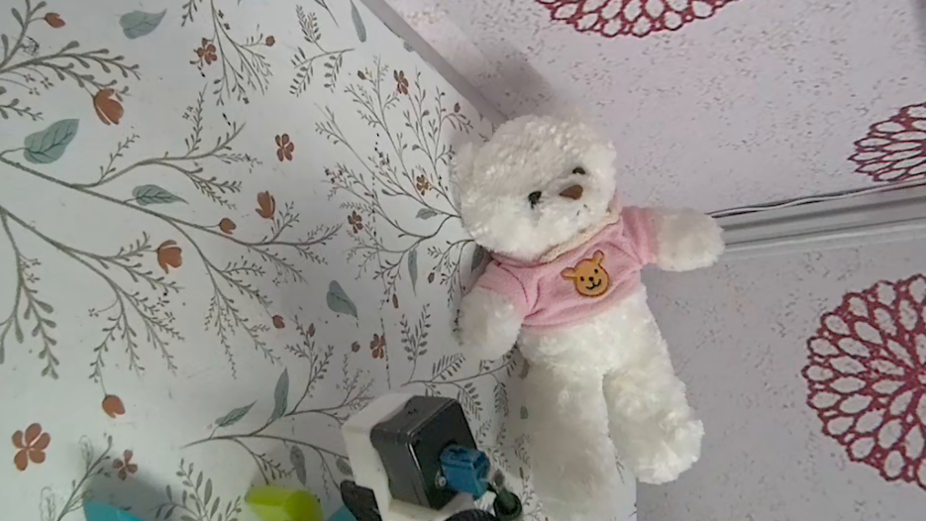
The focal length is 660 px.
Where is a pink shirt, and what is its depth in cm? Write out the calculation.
Location: (569, 287)
Edge pixels: (510, 300), (656, 244)
Size in pixels = √((656 − 510)² + (300 − 244)²) = 156 px
Physical size ≈ 13.1 cm
Depth = focal length × physical size / size in pixels = 660 × 13.1 / 156 = 55.4 cm
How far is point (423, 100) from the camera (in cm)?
54.4
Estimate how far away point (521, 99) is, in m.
0.669
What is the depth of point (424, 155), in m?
0.533
